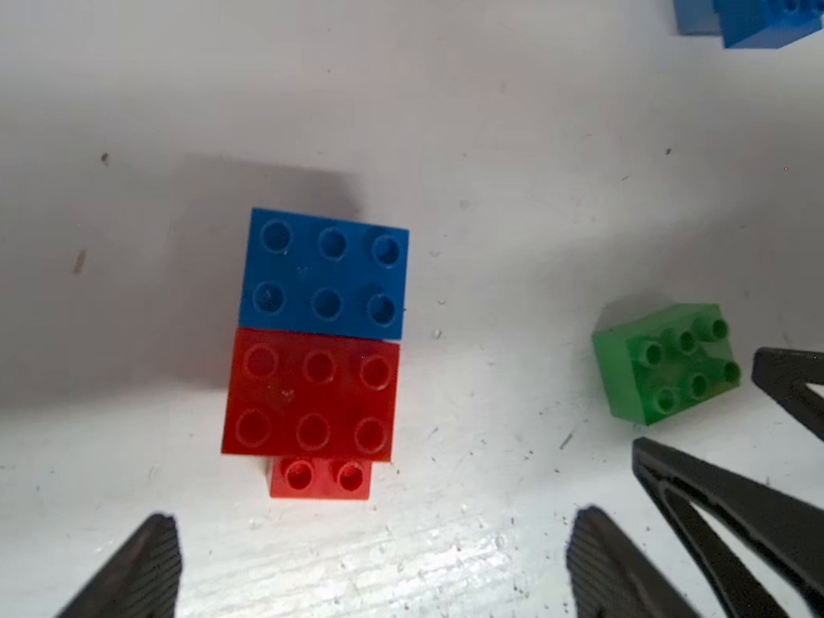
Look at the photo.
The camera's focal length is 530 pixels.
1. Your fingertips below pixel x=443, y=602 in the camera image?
no
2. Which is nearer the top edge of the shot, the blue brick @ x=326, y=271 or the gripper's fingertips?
the blue brick @ x=326, y=271
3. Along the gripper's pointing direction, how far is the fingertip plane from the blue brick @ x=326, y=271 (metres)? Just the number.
0.072
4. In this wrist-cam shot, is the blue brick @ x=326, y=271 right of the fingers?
no
